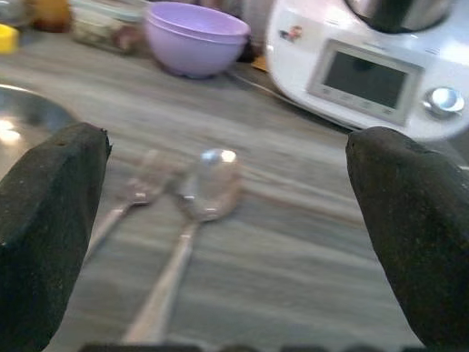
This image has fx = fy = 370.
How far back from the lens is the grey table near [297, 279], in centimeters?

Roughly 21.5 cm.

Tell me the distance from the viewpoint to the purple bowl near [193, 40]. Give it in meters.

Roughly 0.455 m.

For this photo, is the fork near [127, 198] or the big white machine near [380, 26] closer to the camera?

The fork.

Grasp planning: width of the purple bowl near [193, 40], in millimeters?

Roughly 130 mm.

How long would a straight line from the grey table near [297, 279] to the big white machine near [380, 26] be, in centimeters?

Roughly 37.7 cm.

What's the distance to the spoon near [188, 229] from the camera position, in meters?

Roughly 0.229 m.

